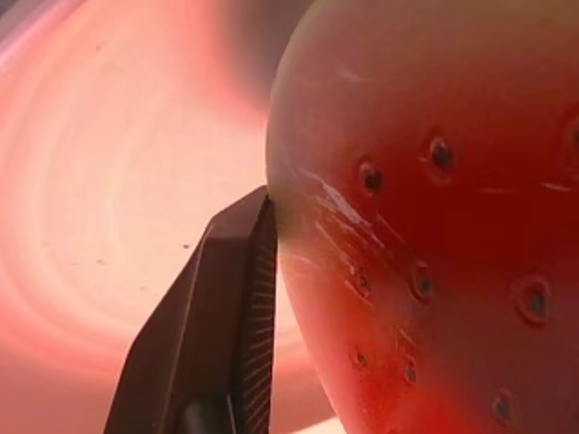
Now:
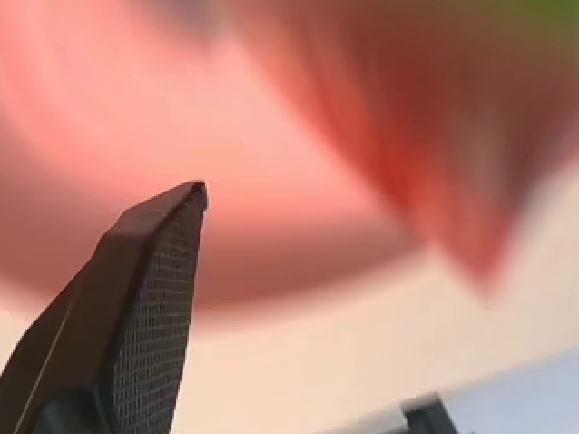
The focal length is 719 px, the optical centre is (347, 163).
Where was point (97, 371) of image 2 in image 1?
on the gripper
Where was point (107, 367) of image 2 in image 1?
on the gripper
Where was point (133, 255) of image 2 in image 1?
on the gripper
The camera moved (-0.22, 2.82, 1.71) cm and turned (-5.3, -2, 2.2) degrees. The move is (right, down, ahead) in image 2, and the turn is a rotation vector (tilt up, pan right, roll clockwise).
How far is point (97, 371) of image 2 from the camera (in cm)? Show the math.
In image 1: it moves with the camera, so can't triangulate
Depth ≈ 8.5 cm
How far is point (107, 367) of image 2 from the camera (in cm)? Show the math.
In image 1: it moves with the camera, so can't triangulate
Depth ≈ 8.6 cm
